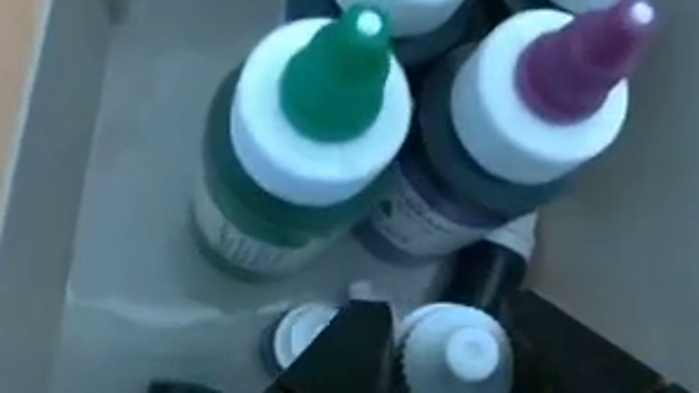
the small white-capped bottle at x=452, y=377 distance to camera: 9 centimetres
less depth (the spot at pixel x=616, y=391 vs the tray at x=64, y=69): the spot at pixel x=616, y=391
depth of the spot at pixel x=538, y=331: 9 centimetres
sensor-to-spot at pixel x=433, y=235 distance: 17 centimetres
d(the small white-capped bottle at x=452, y=377, the tray at x=64, y=69): 12 centimetres
